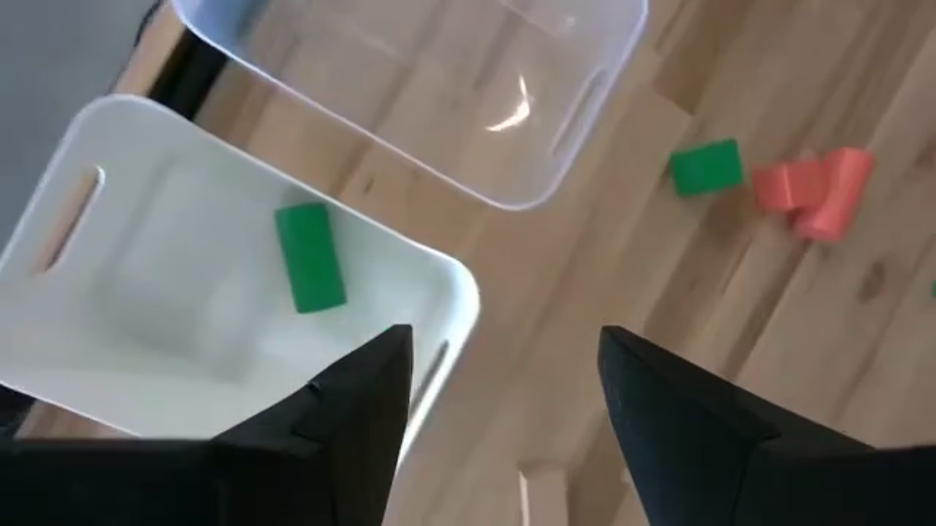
<question>Give your best guess for how wide the green block at (303, 228) is. Answer in mm.</question>
<answer>28 mm</answer>
<question>Looking at this picture, how long is the green block at (303, 228) (mm)?</question>
<answer>60 mm</answer>
